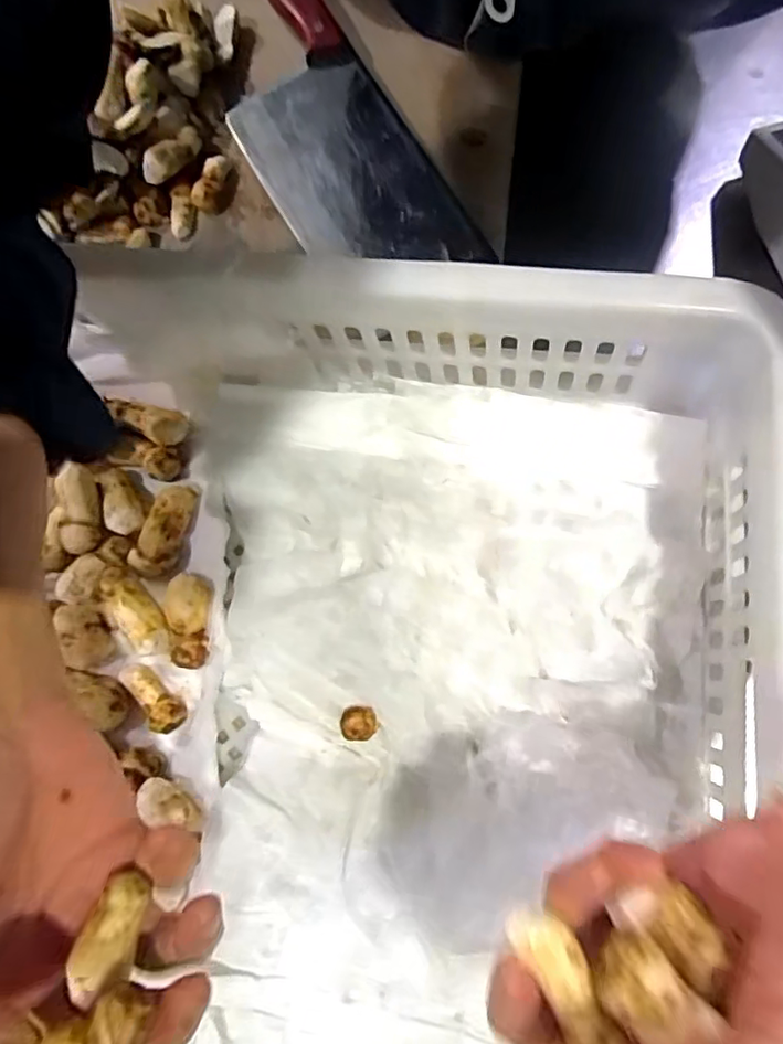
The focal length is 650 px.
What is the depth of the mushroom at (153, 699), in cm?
33.5
